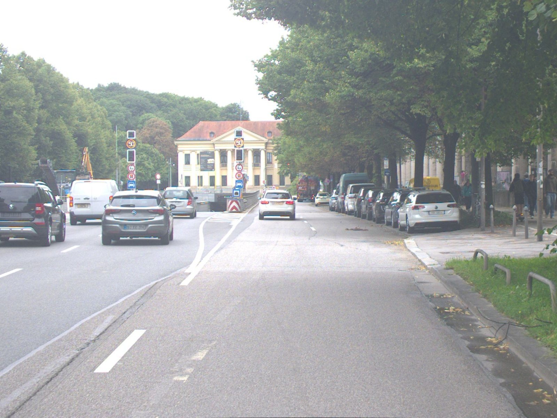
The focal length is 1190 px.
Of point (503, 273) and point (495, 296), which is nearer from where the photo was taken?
point (495, 296)

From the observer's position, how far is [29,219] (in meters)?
29.7

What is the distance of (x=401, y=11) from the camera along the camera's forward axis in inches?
700

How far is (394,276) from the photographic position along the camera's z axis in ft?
68.5

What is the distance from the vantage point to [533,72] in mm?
18751

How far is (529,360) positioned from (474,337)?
1905 millimetres

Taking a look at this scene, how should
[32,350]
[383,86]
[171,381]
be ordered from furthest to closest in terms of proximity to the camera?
[383,86]
[32,350]
[171,381]

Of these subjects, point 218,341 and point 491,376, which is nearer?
point 491,376

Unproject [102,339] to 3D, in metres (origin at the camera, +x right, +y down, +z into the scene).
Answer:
(-1.77, 1.31, 12.04)

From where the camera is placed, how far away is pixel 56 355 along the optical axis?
35.8 feet

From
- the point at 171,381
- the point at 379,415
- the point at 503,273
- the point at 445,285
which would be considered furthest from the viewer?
the point at 445,285

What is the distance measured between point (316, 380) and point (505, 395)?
5.19ft

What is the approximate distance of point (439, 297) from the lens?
17282mm

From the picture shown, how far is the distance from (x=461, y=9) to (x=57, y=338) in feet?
32.1

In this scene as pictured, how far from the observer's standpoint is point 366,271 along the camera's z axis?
22.3 meters

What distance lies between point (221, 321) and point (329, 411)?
559 cm

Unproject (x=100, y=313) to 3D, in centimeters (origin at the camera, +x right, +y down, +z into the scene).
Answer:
(-215, 125, 1444)

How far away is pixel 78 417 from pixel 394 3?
1086 cm

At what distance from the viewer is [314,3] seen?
17410 millimetres

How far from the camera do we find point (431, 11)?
68.8ft

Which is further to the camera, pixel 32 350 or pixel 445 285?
pixel 445 285

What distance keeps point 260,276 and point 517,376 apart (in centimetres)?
1094

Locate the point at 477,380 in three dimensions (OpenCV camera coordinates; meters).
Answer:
(1.63, 1.40, 9.75)
